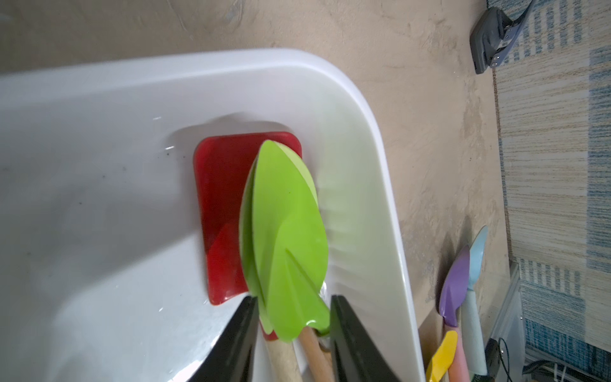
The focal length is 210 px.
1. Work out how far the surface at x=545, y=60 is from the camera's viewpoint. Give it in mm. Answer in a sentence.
The estimated depth of the surface at x=545, y=60 from the camera is 371 mm.
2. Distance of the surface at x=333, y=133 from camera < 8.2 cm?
no
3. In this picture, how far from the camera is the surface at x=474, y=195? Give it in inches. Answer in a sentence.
The surface at x=474, y=195 is at a depth of 14.0 in.
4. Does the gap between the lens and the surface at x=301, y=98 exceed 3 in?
yes
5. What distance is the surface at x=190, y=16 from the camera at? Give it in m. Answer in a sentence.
From the lens, the surface at x=190, y=16 is about 0.116 m away.
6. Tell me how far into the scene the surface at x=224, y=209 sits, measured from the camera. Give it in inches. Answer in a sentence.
The surface at x=224, y=209 lies at roughly 4.7 in from the camera.
